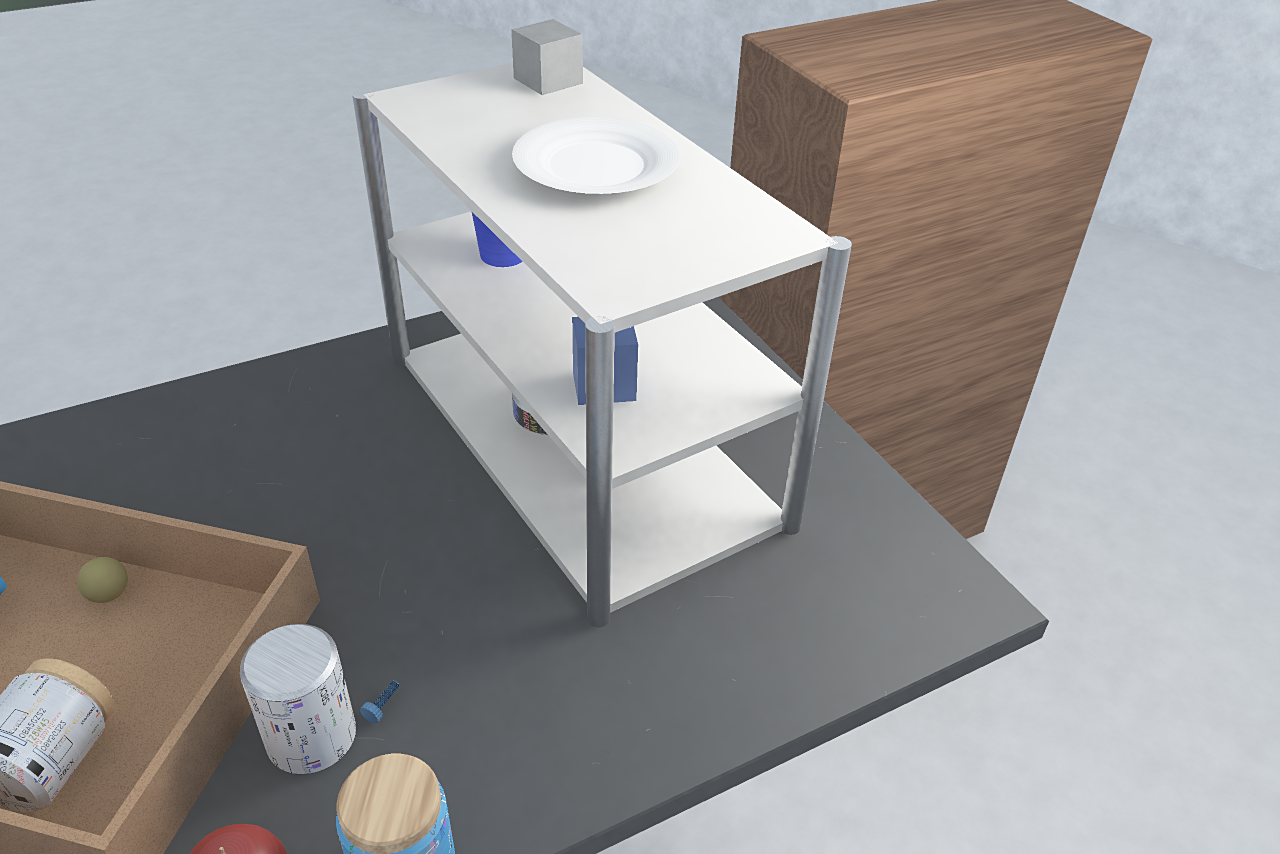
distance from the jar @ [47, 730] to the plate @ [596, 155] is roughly 0.66 m
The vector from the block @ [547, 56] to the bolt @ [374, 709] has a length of 0.65 m.
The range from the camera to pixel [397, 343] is 1.28 m.
